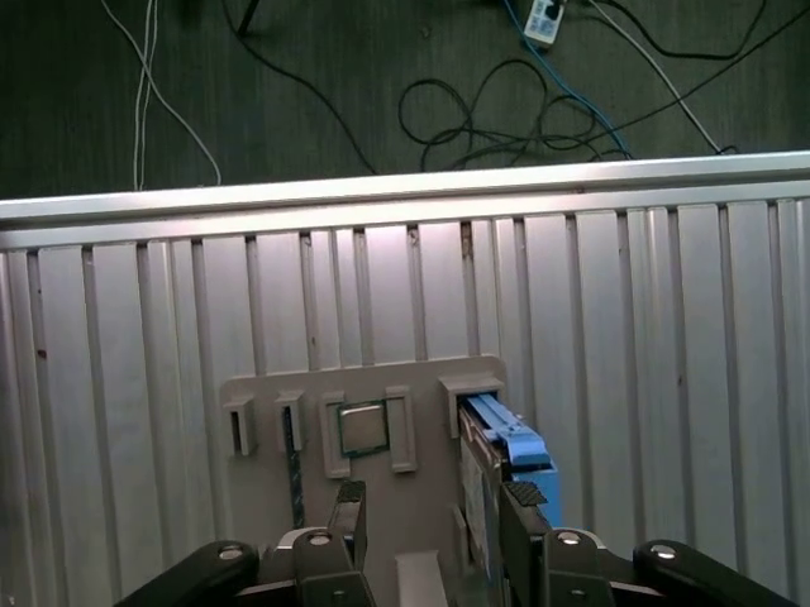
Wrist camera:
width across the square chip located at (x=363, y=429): 3.3 centimeters
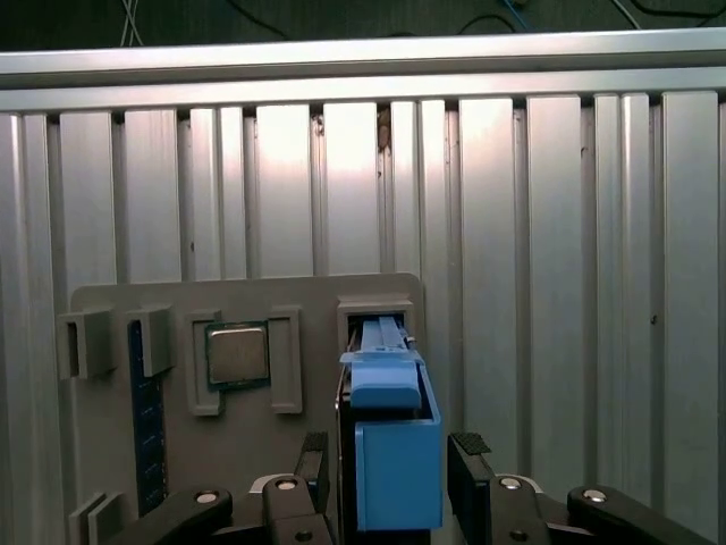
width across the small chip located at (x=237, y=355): 3.5 centimeters
